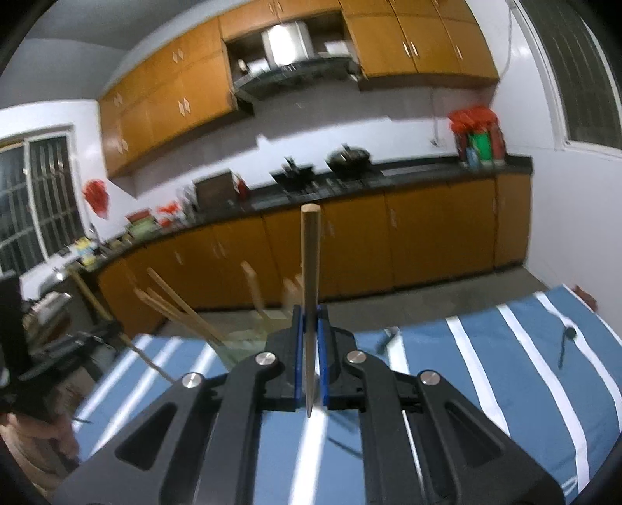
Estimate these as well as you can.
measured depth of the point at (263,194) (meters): 1.93
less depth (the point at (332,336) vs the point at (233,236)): point at (332,336)
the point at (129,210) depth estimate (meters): 2.05
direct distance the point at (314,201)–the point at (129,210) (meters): 2.13
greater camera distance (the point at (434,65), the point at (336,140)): point at (336,140)
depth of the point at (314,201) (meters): 1.37
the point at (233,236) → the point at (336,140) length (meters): 1.07
